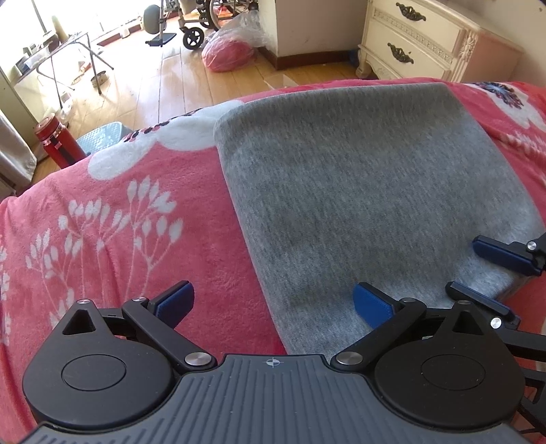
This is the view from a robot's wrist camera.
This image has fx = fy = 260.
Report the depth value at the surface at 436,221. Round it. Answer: About 16cm from the camera.
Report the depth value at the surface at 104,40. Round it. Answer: About 161cm from the camera.
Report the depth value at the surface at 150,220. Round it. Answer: About 20cm from the camera.
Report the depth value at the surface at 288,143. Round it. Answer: About 18cm from the camera.
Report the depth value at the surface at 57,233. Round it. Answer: About 19cm from the camera.
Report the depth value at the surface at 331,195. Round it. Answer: About 17cm from the camera.
